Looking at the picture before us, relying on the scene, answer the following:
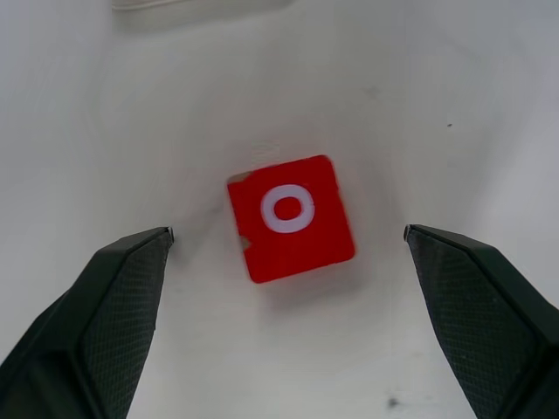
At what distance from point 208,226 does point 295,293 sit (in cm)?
3.4

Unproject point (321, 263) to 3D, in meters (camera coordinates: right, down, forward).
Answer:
(0.013, 0.015, 0.095)

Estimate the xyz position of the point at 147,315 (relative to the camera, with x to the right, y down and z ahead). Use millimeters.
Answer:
(-31, 26, 84)

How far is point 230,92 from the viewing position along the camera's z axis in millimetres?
112

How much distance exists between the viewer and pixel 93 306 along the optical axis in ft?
0.197

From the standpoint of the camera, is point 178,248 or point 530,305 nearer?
point 530,305

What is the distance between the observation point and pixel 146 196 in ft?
0.347

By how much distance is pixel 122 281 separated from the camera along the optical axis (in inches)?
2.74

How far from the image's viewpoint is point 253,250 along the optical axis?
0.094 meters

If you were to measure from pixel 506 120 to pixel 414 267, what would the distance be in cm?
6.2

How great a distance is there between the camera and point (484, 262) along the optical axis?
0.069 meters

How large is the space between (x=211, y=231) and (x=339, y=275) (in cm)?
4.1

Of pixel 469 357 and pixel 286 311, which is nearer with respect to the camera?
pixel 469 357

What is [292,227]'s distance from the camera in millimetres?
95

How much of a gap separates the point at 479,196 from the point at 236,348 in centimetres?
9.1

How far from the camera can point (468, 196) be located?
11.3cm

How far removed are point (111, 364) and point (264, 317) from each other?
47 mm

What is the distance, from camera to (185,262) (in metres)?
0.104

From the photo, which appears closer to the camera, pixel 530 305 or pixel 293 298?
pixel 530 305

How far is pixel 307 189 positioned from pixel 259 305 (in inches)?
1.48

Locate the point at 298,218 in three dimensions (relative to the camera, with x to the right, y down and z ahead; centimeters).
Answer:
(0.7, 0.3, 9.5)
